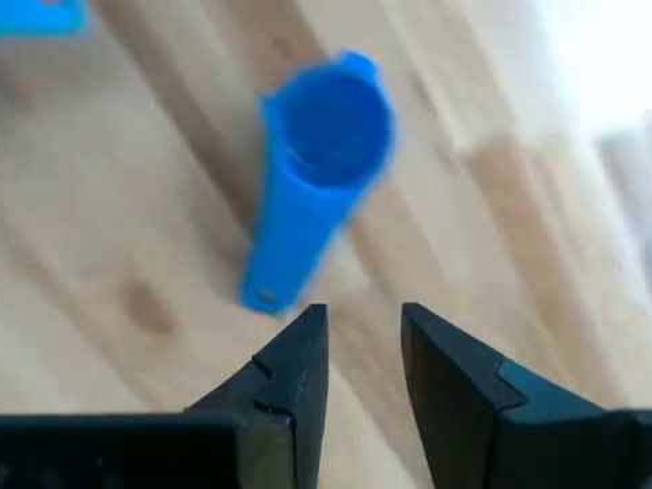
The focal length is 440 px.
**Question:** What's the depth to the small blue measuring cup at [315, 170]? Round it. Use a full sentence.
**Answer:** The small blue measuring cup at [315, 170] sits 0.23 meters from the camera.

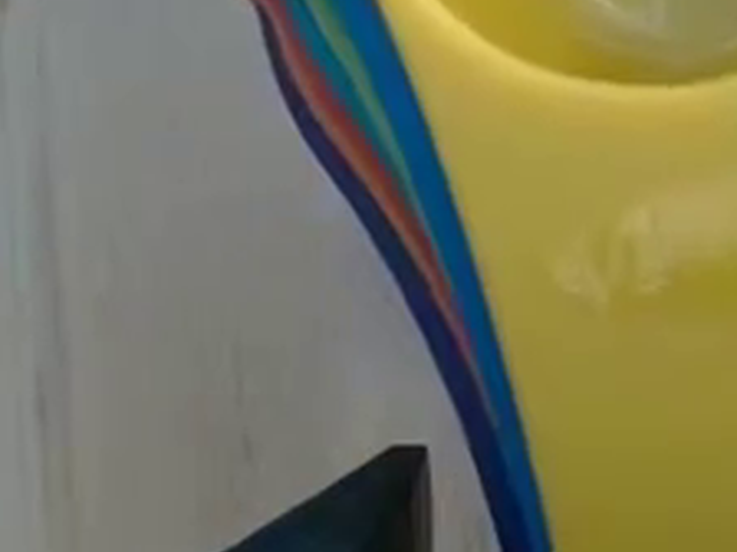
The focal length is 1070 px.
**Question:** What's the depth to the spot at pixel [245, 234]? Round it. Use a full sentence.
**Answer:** The spot at pixel [245, 234] sits 0.17 meters from the camera.

